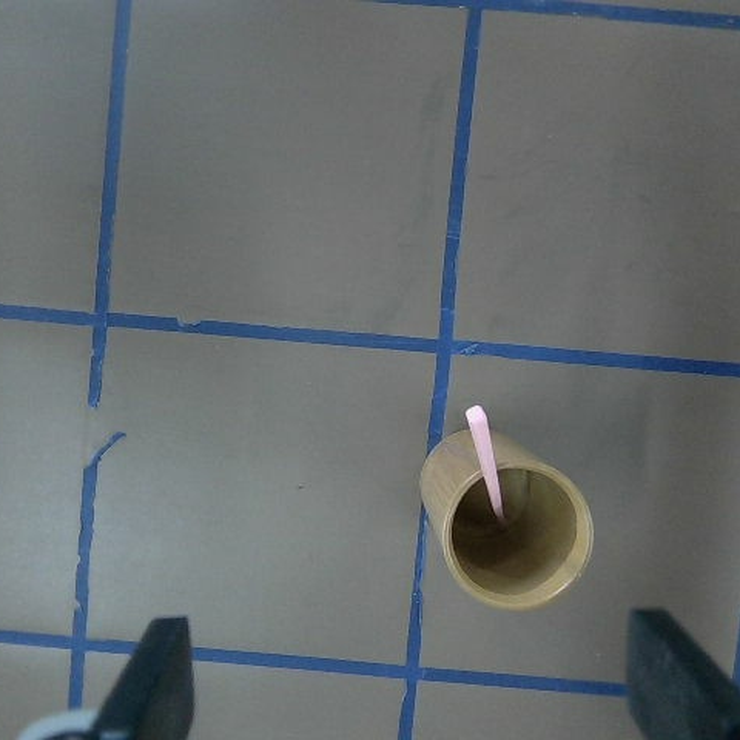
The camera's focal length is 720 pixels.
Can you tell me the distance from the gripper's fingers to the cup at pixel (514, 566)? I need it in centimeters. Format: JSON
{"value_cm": 29.1}

